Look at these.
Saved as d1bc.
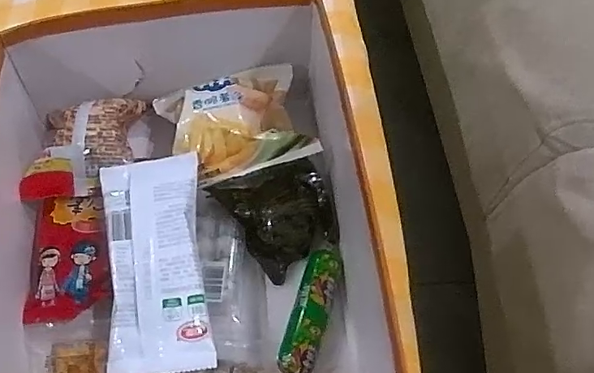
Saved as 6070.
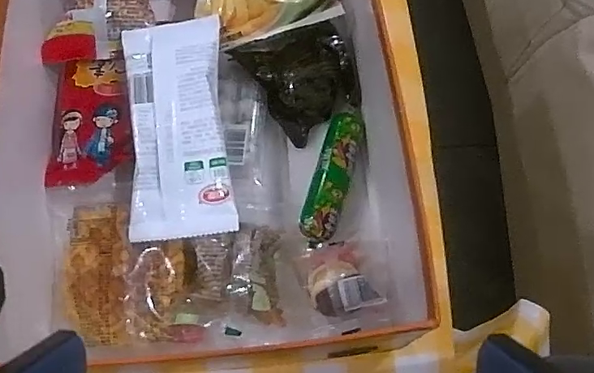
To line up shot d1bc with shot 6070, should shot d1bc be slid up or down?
up
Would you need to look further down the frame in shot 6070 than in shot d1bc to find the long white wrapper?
no
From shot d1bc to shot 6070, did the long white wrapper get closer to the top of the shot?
yes
